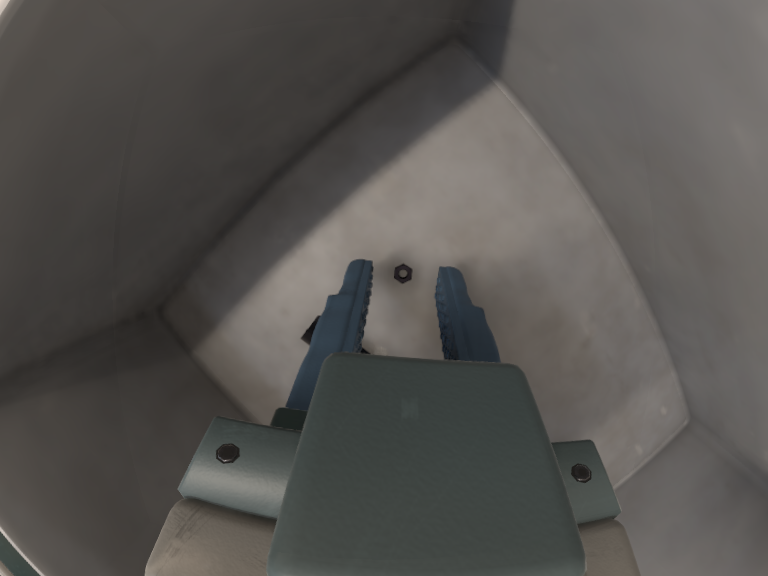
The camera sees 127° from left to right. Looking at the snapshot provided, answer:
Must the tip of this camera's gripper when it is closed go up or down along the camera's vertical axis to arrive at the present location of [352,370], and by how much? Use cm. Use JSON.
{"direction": "down", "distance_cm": 1.6}

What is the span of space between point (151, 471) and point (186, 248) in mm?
122

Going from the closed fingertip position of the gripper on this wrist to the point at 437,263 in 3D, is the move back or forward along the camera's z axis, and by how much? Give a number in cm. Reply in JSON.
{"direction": "forward", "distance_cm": 3.0}

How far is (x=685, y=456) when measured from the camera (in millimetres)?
193

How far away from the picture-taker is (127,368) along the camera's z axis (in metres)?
0.158

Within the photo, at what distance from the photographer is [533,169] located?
18.5 cm

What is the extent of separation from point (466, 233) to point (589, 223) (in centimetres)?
8.3

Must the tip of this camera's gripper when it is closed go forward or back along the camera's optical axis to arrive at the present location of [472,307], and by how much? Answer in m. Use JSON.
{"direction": "back", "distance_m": 0.040}

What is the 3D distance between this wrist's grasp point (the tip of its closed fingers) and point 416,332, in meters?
0.050

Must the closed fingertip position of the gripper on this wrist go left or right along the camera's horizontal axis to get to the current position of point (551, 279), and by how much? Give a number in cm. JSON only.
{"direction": "right", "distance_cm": 9.4}

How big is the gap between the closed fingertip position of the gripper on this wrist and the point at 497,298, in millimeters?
68

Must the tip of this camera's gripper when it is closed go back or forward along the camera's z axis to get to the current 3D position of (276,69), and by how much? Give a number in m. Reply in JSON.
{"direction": "back", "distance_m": 0.069}

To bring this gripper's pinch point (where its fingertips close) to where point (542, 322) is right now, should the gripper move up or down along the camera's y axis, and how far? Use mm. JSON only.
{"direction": "down", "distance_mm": 26}

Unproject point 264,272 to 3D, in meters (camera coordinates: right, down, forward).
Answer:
(-0.073, -0.009, 0.203)

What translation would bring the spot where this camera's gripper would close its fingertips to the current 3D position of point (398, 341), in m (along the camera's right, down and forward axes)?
(-0.001, 0.037, 0.040)

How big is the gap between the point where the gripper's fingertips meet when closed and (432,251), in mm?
37

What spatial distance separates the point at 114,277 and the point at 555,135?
0.242 m

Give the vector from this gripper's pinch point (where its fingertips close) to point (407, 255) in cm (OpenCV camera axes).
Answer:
(0.3, -1.4, 2.9)

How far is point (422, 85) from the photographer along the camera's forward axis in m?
0.178

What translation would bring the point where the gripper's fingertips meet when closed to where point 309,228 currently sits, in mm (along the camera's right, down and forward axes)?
(-53, -30, 28)
